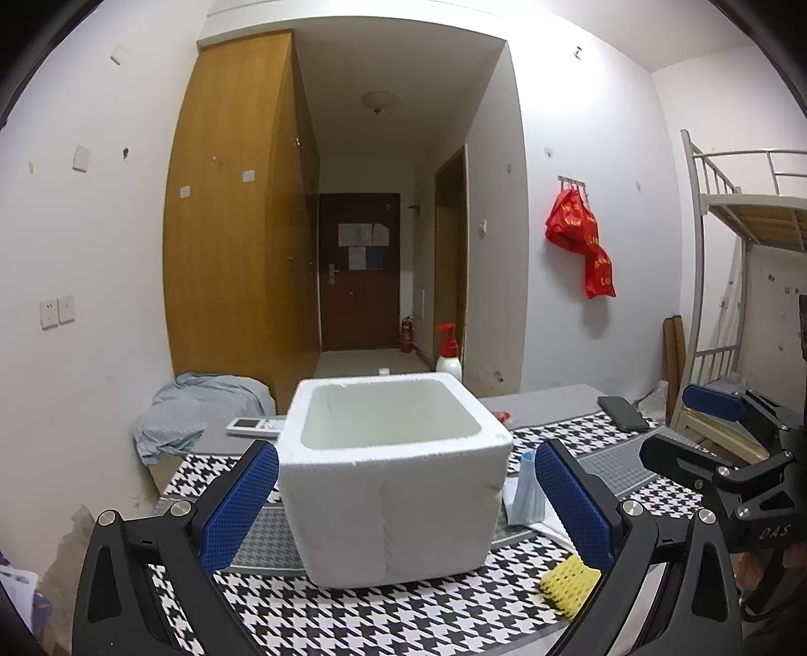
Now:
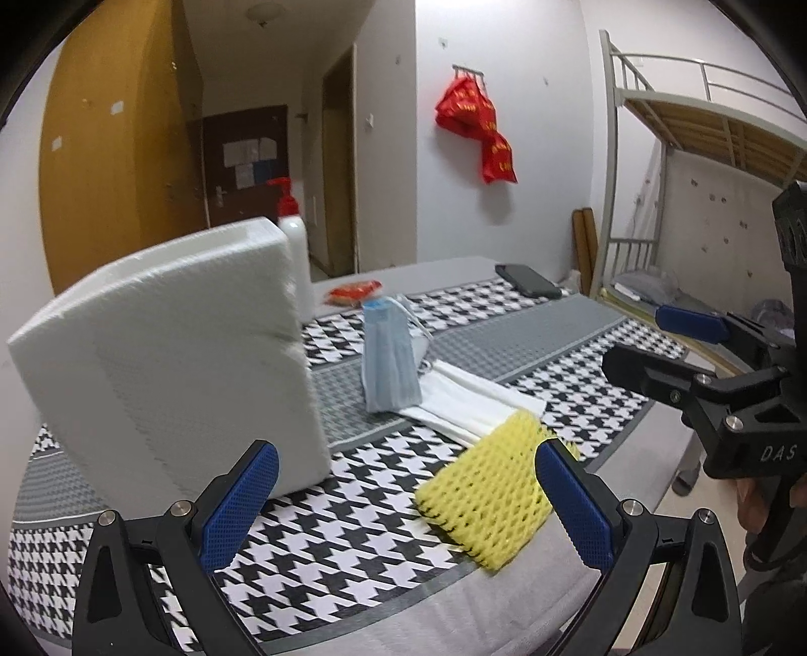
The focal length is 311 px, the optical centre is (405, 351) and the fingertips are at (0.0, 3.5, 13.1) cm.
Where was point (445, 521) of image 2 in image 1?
[555, 596]
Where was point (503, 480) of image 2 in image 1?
[593, 573]
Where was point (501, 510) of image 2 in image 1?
[589, 591]
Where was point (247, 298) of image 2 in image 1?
[486, 469]
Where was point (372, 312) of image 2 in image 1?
[527, 462]
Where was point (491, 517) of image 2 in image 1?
[583, 594]
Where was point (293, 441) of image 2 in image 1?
[475, 544]
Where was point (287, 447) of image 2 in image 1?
[470, 547]
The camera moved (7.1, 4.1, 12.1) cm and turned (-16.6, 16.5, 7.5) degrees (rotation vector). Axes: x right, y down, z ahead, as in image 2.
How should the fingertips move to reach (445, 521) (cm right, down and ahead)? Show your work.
Match in image 1: (555, 596)
Lens distortion: too large to triangulate
Estimated depth: about 16.0 cm
Right of the camera: about 2.3 cm
Down from the camera: about 9.9 cm
From the fingertips = (right, down, depth) - fingertips = (2.3, 9.9, 16.0) - (0.0, 3.5, 13.1) = (2.3, 6.4, 2.9) cm
Would the fingertips close on that exact spot? no
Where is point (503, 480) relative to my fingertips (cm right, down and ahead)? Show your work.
Match in image 1: (593, 573)
Lens distortion: too large to triangulate
Estimated depth: about 17.9 cm
Right of the camera: about 6.2 cm
Down from the camera: about 8.2 cm
From the fingertips = (right, down, depth) - fingertips = (6.2, 8.2, 17.9) - (0.0, 3.5, 13.1) = (6.2, 4.7, 4.8) cm
Would the fingertips close on that exact spot? no
